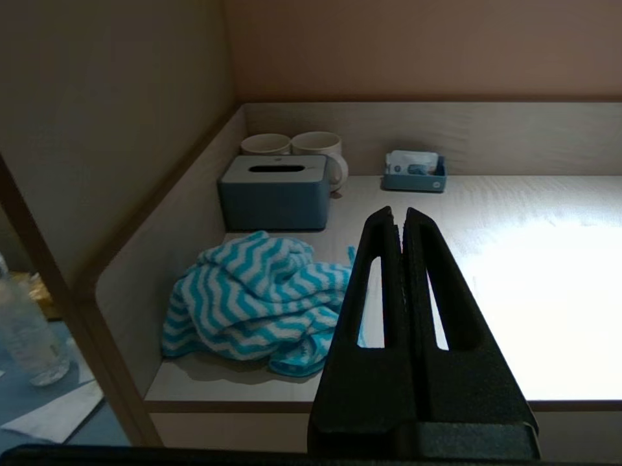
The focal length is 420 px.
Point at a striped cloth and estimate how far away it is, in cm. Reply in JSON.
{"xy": [257, 296], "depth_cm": 43.9}
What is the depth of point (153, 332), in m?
0.45
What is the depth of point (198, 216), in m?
0.56
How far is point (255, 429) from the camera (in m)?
0.44
